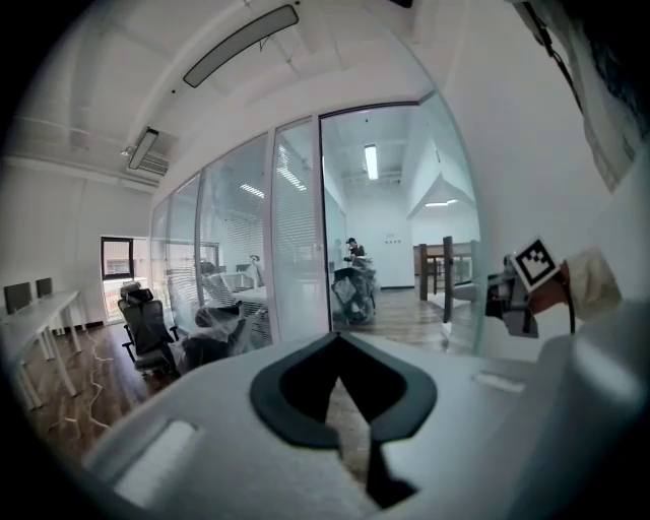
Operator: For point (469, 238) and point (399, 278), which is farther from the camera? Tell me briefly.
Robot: Probably point (399, 278).
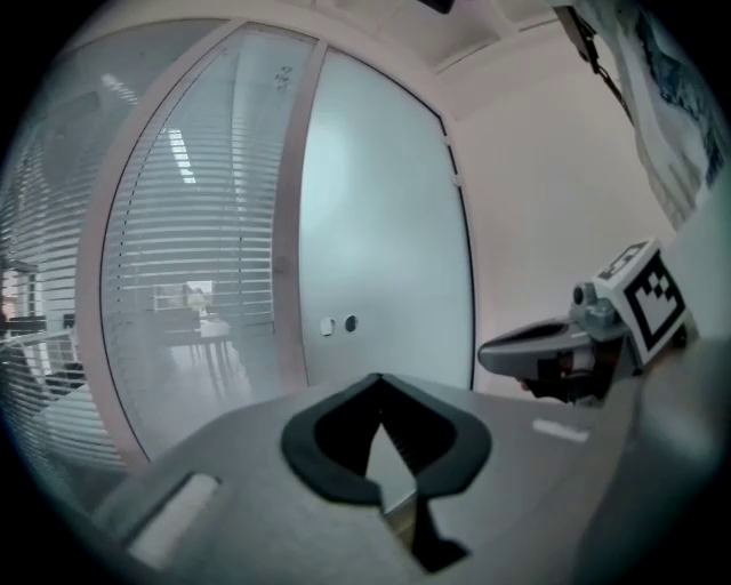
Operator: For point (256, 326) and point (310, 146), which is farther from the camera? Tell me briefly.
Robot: Probably point (310, 146).
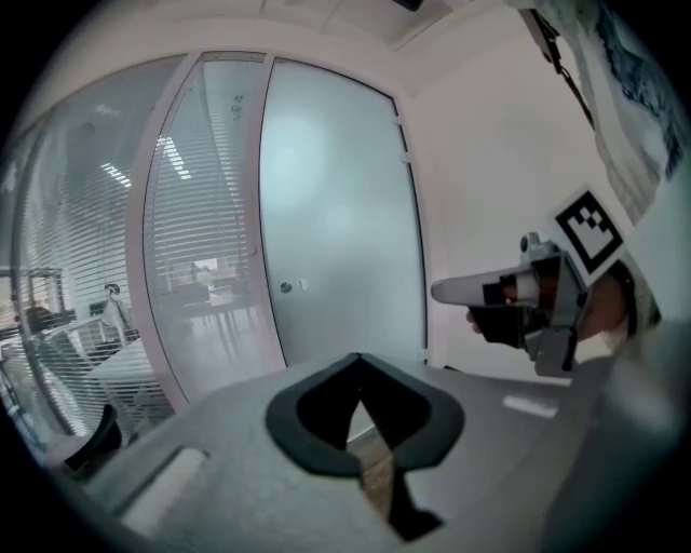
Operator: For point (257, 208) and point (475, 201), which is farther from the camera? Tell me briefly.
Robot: Probably point (475, 201).
